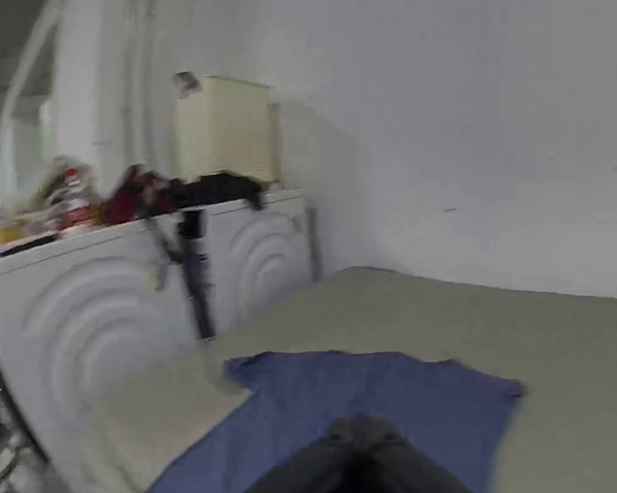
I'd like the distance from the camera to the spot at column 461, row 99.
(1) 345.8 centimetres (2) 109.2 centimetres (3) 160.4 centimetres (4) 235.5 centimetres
(2) 109.2 centimetres
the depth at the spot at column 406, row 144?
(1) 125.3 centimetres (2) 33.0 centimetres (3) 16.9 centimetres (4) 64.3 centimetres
(1) 125.3 centimetres
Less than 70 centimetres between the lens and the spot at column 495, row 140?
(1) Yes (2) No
(2) No
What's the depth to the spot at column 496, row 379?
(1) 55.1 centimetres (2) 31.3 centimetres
(1) 55.1 centimetres
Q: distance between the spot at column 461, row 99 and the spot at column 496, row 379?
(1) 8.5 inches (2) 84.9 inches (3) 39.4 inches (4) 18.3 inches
(3) 39.4 inches
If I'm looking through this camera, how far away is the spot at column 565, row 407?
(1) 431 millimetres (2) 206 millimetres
(1) 431 millimetres
